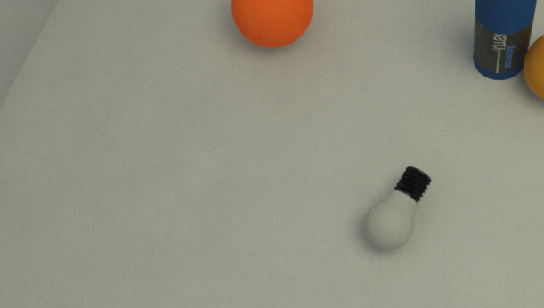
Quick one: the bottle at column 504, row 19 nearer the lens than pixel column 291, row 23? Yes.
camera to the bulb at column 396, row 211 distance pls 64.7 centimetres.
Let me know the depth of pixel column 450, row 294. 65.2 centimetres.
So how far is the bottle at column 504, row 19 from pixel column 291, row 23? 20.2 centimetres.
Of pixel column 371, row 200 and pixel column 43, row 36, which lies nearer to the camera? Pixel column 371, row 200.
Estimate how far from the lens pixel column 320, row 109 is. 74.3 centimetres.
